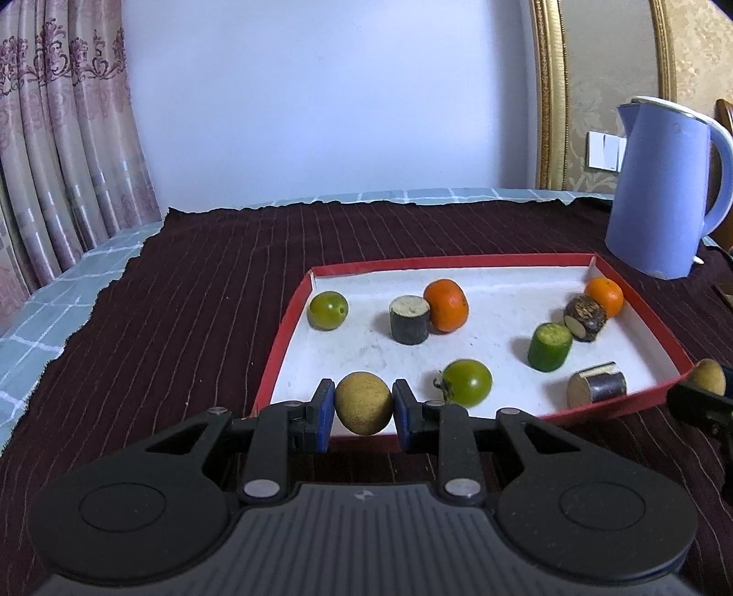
Of the point at (169, 271) and the point at (451, 288), the lower depth value goes to the point at (451, 288).
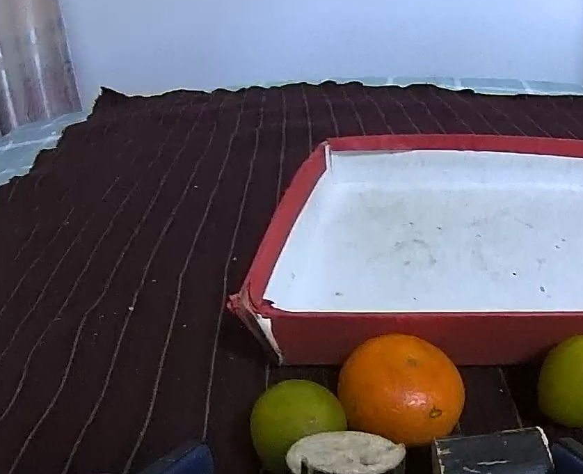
Of the point at (470, 49) and the point at (253, 39), the lower depth value goes to the point at (470, 49).
